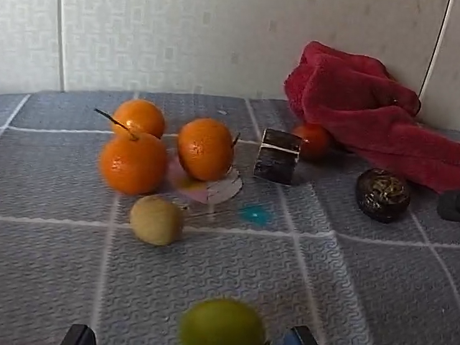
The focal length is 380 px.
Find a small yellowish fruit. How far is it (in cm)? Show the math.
Pixel: (158, 219)
Opposite edges: (129, 220), (183, 220)
Apparent size = 183 - 129 = 54 px
True size ≈ 2.8 cm
Depth = focal length × true size / apparent size = 380 × 2.8 / 54 = 19.7 cm
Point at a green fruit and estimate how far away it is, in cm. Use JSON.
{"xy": [223, 342], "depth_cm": 13.6}
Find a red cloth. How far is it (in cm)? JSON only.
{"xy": [345, 93], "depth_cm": 26.2}
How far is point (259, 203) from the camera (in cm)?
24.0
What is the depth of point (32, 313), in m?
0.166
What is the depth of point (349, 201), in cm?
25.3
